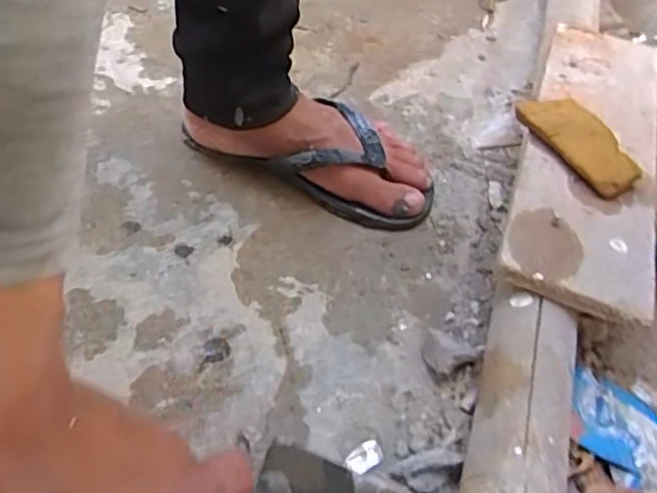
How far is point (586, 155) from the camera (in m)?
0.511
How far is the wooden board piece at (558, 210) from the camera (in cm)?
54.2
